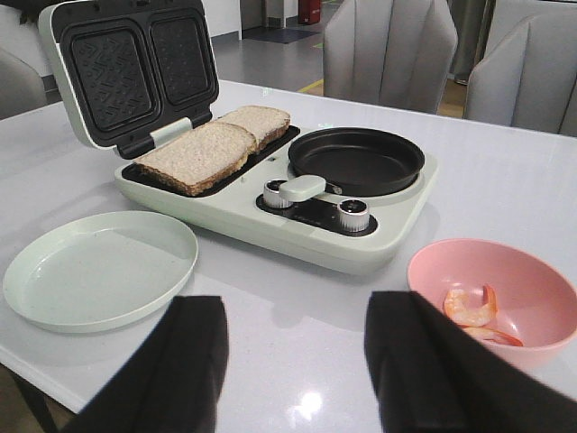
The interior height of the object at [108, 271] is 1.7 centimetres.
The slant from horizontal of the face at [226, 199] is 0 deg.
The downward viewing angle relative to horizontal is 32 deg.
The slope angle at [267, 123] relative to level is 1 deg.
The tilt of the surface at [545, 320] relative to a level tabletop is 56 deg.
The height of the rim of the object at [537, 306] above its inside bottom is 4.6 centimetres.
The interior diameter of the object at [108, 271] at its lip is 17.5 centimetres.
